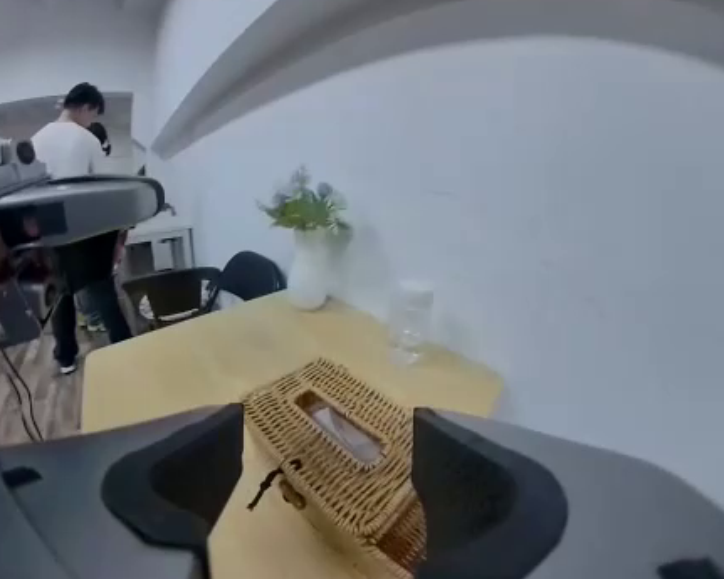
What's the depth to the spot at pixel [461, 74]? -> 35.7cm.
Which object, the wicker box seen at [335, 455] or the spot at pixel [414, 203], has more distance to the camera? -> The spot at pixel [414, 203].
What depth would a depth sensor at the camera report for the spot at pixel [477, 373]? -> 44.7cm.
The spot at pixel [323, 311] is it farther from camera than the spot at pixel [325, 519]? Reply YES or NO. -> YES.
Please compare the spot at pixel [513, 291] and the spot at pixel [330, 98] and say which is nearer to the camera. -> The spot at pixel [513, 291].
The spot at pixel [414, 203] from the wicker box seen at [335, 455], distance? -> 44.6cm.
